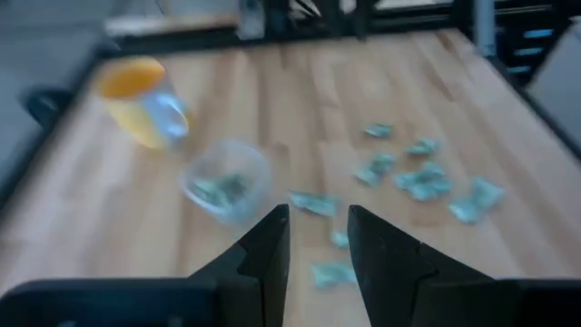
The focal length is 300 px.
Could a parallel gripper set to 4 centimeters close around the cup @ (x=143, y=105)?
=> No.
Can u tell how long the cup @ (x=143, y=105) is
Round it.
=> It's 12 centimeters long.
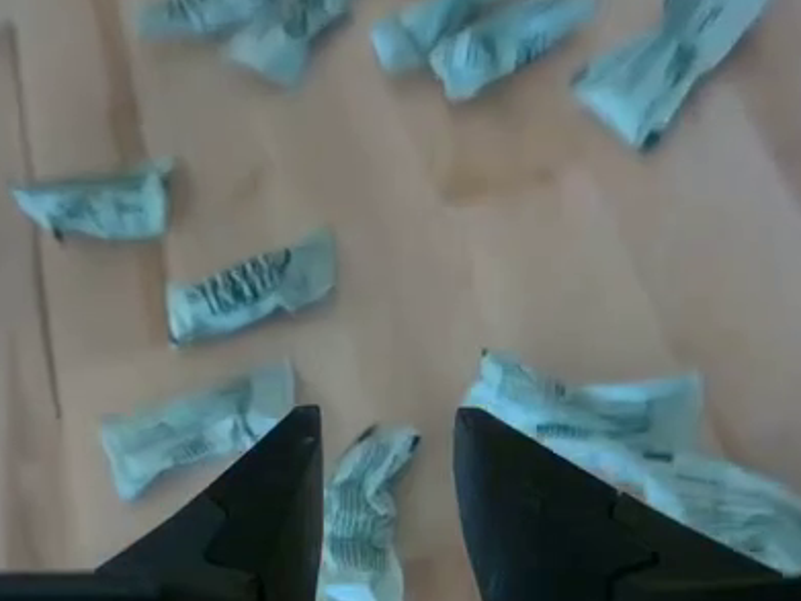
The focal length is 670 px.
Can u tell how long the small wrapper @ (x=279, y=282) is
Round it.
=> It's 5 centimeters long.
